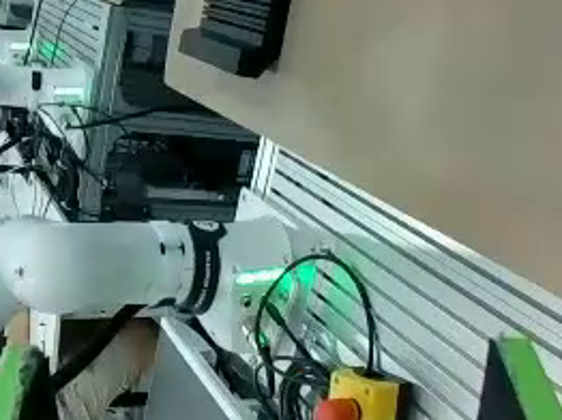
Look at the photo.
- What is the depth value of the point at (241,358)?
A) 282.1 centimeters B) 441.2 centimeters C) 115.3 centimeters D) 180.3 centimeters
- C
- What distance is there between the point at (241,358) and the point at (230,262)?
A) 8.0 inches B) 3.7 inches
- A
